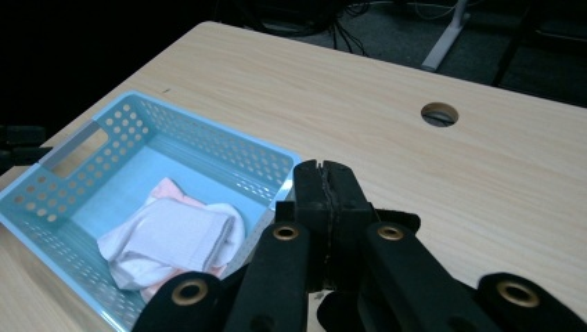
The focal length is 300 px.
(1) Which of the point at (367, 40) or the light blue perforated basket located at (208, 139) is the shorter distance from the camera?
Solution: The light blue perforated basket located at (208, 139)
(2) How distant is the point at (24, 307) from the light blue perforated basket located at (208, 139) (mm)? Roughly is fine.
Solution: 283 mm
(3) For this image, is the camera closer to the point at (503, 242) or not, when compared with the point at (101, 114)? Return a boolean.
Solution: True
